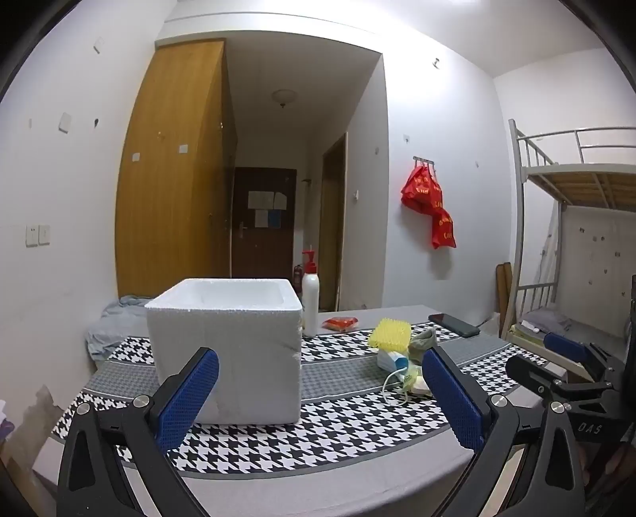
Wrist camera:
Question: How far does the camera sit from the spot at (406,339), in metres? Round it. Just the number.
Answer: 0.40

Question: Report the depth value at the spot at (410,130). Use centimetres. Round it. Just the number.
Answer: 150

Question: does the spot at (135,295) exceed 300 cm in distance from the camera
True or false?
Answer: False

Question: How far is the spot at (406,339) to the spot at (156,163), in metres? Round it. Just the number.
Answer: 1.69

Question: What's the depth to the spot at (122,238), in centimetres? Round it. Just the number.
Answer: 123

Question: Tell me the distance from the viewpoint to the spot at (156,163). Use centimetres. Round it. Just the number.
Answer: 121

